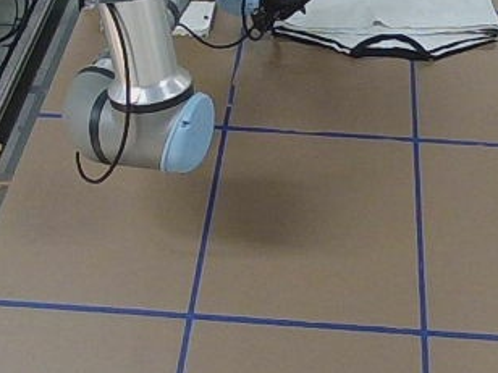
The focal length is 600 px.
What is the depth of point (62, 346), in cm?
99.2
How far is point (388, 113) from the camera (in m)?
1.277
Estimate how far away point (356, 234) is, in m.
1.112
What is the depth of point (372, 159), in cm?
121.2
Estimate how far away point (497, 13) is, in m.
1.444
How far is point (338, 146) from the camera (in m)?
1.227
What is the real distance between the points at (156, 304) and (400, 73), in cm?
71.8
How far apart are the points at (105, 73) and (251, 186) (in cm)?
37.7
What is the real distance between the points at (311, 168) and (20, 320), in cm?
58.6
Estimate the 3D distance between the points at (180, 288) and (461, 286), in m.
0.497
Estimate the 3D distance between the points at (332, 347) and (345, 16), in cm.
79.1
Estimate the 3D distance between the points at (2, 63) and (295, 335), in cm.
186.8
